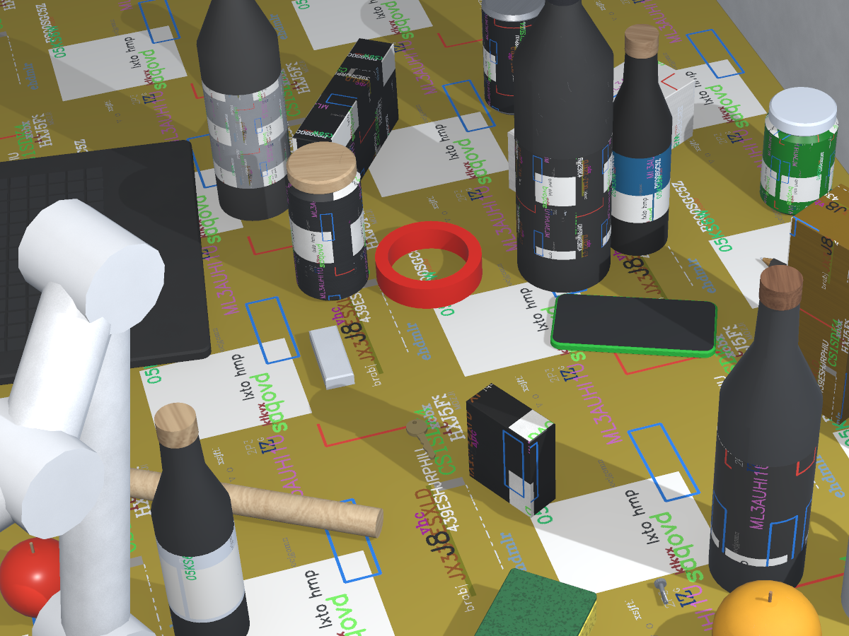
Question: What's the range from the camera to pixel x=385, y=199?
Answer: around 2.02 m

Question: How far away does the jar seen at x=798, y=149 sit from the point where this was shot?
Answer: around 1.92 m

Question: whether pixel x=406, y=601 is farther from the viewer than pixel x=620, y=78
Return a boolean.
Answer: false

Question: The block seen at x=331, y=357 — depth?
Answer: around 1.83 m

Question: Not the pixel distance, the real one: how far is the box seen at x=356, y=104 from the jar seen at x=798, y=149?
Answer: around 0.43 m

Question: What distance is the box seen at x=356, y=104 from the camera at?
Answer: around 1.99 m

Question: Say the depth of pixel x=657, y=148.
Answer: around 1.86 m

